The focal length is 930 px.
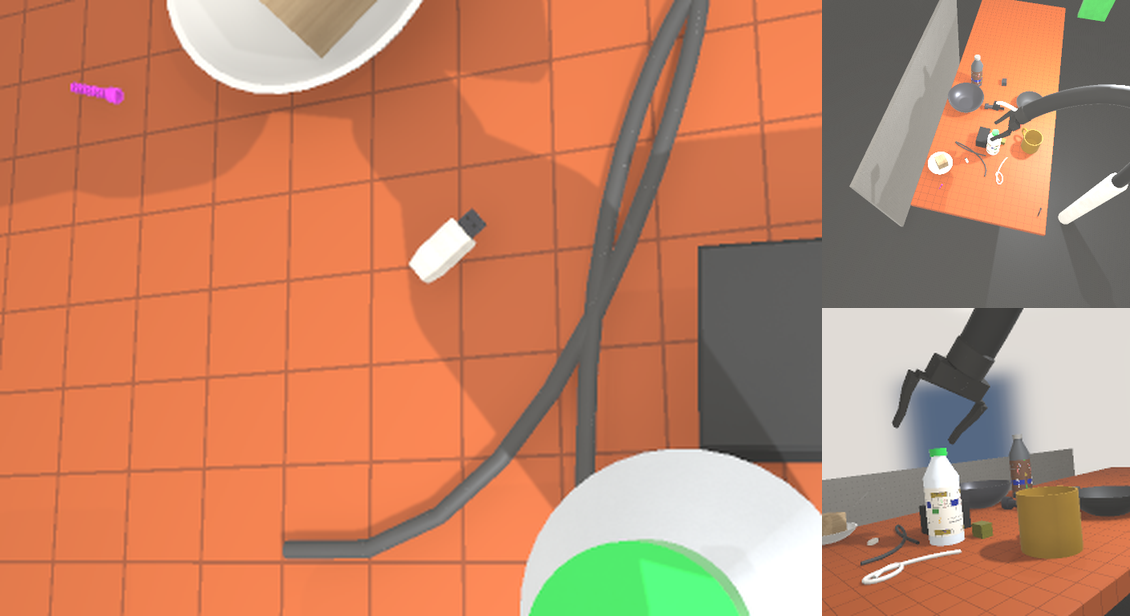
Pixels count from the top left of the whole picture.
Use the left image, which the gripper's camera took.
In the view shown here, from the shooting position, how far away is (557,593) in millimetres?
123

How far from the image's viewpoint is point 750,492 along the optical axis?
15.3cm

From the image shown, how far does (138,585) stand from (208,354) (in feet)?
0.29

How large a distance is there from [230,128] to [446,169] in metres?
0.09

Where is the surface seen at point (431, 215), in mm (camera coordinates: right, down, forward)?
(7, -32, 327)

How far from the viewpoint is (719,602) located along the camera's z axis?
11.4cm

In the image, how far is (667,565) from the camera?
11.8cm

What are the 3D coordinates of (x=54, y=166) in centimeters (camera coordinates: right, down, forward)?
(-14.7, -5.8, 40.4)

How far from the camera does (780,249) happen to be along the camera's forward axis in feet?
0.73

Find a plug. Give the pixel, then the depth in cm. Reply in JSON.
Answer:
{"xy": [446, 246], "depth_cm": 31.3}

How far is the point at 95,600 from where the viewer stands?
0.35 metres

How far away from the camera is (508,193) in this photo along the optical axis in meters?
0.32

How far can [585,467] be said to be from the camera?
0.28m

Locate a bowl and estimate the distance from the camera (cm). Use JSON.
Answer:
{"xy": [256, 35], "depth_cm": 36.8}
